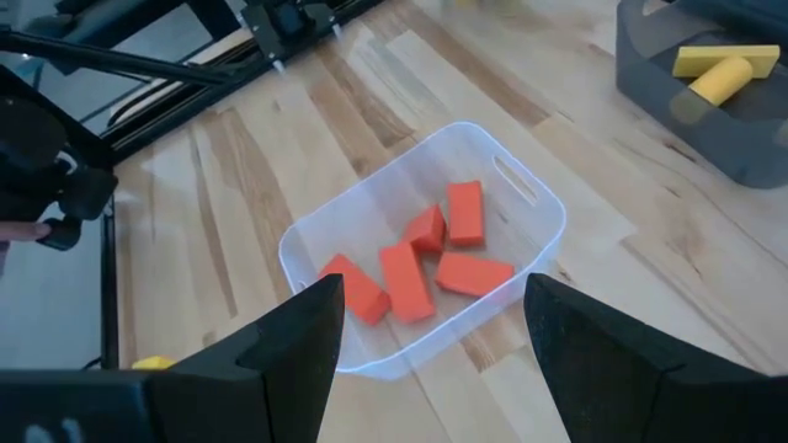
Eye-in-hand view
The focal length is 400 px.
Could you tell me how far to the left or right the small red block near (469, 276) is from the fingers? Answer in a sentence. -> Taken left-right from the claw, the small red block near (469, 276) is located 4.8 cm to the right.
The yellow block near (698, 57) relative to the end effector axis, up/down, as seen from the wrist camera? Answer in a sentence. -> The vertical component of the yellow block near (698, 57)'s offset from the gripper axis, in the wrist image, is 7.3 cm up.
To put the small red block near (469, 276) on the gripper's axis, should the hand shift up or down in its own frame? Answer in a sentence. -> To aim directly at the small red block near (469, 276), the end effector must shift, in its own frame, down.
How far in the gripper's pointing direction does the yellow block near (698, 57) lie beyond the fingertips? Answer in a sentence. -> Along the tool axis, the yellow block near (698, 57) sits beyond the tool tip by 30.1 cm.
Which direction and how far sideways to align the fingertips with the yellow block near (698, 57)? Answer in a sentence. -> For the fingers to line up with the yellow block near (698, 57), the hand should shift 26.5 cm to the right.
